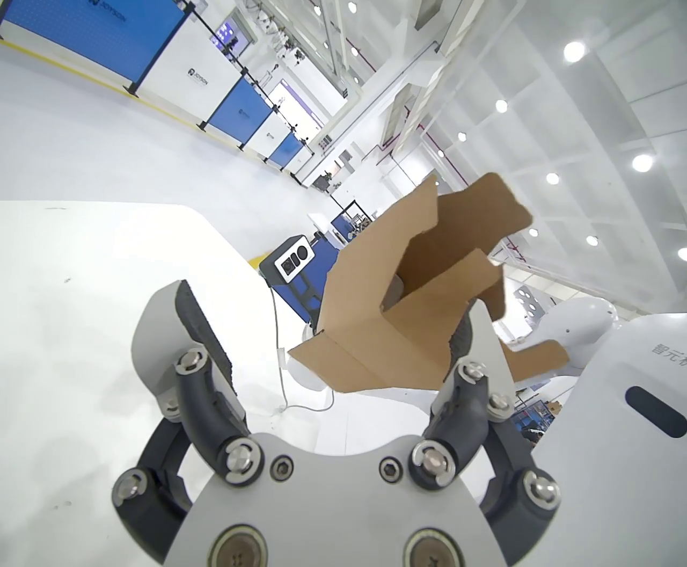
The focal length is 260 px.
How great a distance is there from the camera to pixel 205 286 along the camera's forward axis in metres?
0.53

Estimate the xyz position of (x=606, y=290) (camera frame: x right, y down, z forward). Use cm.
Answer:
(576.7, -0.9, 505.2)

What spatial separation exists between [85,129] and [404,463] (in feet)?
8.96

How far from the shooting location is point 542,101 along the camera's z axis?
3.40 m

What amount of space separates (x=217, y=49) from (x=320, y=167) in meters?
3.25

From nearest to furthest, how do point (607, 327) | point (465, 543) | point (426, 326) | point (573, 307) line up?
point (465, 543) < point (426, 326) < point (607, 327) < point (573, 307)

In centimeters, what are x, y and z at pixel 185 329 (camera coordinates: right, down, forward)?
(-4.8, 1.2, 8.2)

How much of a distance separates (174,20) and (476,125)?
5230 mm

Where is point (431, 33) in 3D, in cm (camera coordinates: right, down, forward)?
(165.3, -438.6, 405.5)

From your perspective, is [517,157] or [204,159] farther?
[517,157]

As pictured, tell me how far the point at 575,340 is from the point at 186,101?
15.305 ft

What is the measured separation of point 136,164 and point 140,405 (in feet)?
7.90

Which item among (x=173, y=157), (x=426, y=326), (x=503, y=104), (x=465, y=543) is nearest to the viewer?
(x=465, y=543)

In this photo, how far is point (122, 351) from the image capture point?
1.034ft

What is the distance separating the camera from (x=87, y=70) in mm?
2224

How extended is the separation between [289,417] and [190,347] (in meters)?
0.44

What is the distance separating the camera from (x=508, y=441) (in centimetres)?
7.3

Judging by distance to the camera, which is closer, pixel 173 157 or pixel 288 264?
pixel 288 264

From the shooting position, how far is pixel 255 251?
102.27 inches

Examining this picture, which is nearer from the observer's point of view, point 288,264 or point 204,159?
point 288,264

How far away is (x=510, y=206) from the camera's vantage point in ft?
0.46

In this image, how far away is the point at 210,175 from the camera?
9.818 feet

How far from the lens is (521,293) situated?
6.36m
